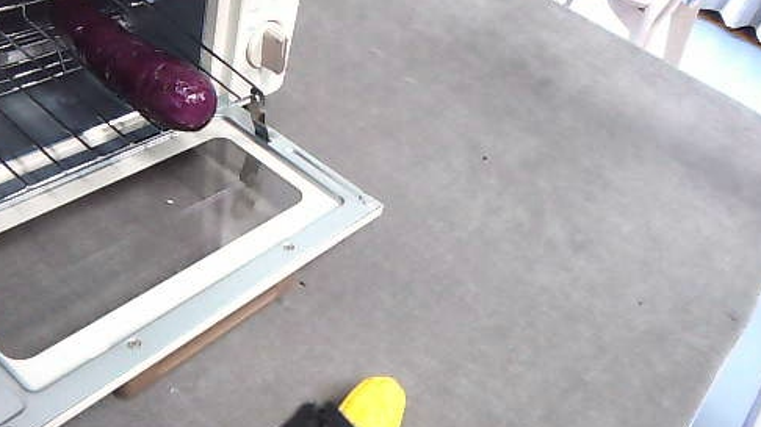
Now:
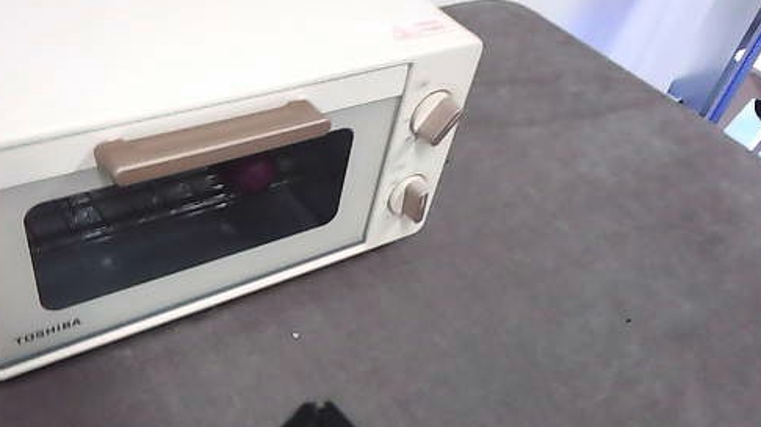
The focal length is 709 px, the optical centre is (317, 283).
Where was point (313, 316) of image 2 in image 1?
[185, 184]
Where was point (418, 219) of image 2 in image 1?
[279, 71]
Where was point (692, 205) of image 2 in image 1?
[521, 54]
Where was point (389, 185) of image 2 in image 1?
[246, 31]
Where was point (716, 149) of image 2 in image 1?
[532, 4]
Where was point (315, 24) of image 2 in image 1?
out of view
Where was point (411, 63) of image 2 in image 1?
out of view
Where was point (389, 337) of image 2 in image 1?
[267, 195]
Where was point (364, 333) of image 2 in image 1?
[241, 195]
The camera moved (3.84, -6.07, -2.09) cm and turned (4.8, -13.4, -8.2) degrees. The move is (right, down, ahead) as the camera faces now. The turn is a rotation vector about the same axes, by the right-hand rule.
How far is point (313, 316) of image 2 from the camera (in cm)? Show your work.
In image 1: (185, 184)
Lens distortion: small
Without the rotation = (185, 184) rotated by (-4.8, 13.4, 8.2) degrees = (363, 239)
Disparity in y = 239 - 316 = -77 px
Pixels from centre = 239 - 283 = -44 px
Depth = (focal length * move down - pixels from centre * move ahead) / disparity = (709 * (-6.07) - (-44) * (-2.09)) / (-77) = (-4303.63 - 91.96) / (-77) = -4395.59 / (-77) = 57.1 cm
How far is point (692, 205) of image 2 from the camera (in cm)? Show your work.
In image 1: (521, 54)
Lens distortion: small
Without the rotation = (521, 54) rotated by (-4.8, 13.4, 8.2) degrees = (740, 144)
Disparity in y = 144 - 205 = -61 px
Pixels from centre = 144 - 283 = -139 px
Depth = (focal length * move down - pixels from centre * move ahead) / disparity = (709 * (-6.07) - (-139) * (-2.09)) / (-61) = (-4303.63 - 290.51) / (-61) = -4594.14 / (-61) = 75.3 cm
